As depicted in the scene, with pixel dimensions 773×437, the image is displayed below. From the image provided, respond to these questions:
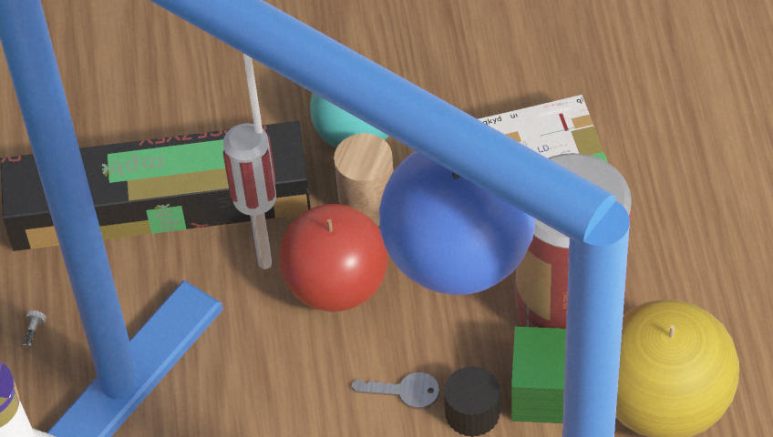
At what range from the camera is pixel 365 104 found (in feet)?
3.210

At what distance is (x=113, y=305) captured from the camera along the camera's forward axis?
135.9 cm

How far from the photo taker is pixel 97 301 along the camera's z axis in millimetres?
1345

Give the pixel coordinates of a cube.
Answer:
(538, 375)

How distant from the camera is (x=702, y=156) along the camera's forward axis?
1531 mm

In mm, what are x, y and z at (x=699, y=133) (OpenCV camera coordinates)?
(201, -55, 1541)

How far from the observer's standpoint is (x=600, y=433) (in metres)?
1.072

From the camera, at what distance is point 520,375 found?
4.593 ft

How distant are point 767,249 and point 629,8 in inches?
8.19

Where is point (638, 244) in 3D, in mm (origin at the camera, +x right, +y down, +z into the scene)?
(157, 16, 1496)

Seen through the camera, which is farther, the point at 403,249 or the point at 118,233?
the point at 118,233

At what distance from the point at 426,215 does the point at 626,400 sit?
41.3 cm

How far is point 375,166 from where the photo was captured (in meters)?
1.474

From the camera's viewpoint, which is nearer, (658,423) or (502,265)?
(502,265)

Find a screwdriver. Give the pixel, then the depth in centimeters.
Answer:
(252, 181), 108.7 centimeters

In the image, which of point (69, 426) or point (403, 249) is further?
point (69, 426)

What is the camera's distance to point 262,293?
1488 millimetres

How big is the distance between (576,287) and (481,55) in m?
0.623

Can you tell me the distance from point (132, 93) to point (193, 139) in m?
0.091
